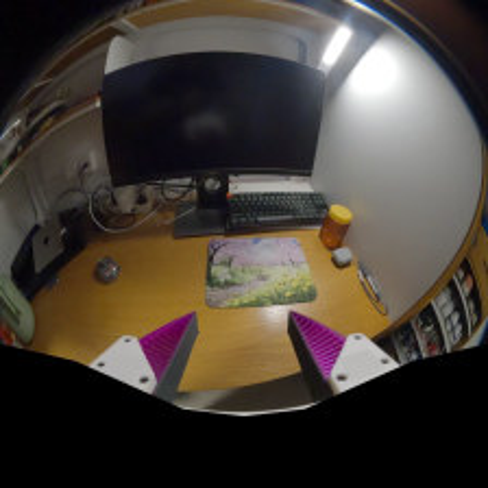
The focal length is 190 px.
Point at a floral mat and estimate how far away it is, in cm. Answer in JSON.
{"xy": [266, 271], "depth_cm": 47.9}
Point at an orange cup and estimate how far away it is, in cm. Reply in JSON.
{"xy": [334, 225], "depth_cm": 51.1}
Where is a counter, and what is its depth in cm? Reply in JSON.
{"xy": [153, 306], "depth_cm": 38.4}
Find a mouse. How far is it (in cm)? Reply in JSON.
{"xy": [343, 255], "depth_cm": 49.6}
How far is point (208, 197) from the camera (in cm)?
60.0
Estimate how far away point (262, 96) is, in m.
0.335
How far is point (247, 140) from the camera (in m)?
0.408
